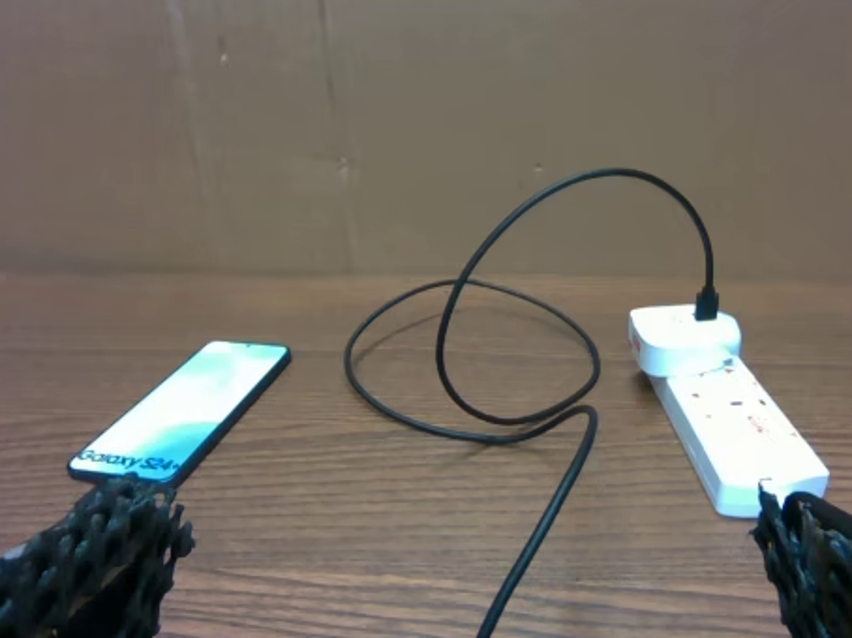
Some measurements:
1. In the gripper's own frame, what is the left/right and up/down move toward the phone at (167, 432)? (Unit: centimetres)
left by 20.6 cm and down by 17.3 cm
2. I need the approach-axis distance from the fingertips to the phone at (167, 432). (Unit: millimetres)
250 mm
